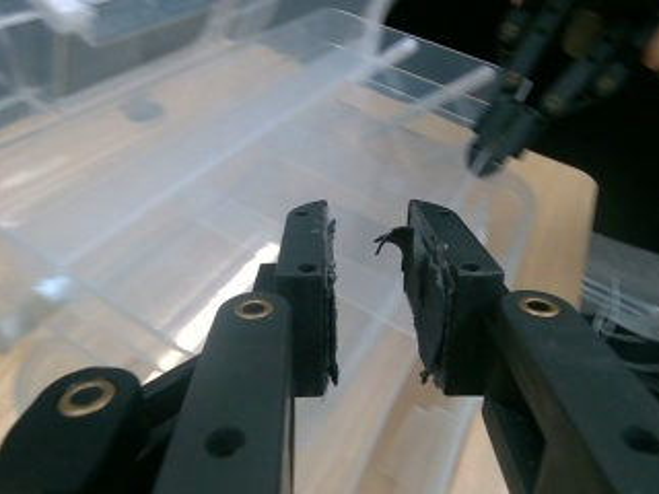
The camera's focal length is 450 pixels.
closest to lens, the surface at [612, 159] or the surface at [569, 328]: surface at [569, 328]
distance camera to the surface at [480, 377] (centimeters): 8.1
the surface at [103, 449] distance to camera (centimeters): 5.1
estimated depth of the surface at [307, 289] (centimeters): 8.1
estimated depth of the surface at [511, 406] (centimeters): 7.3
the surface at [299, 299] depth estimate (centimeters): 8.1
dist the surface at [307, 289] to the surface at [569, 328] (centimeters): 4.3
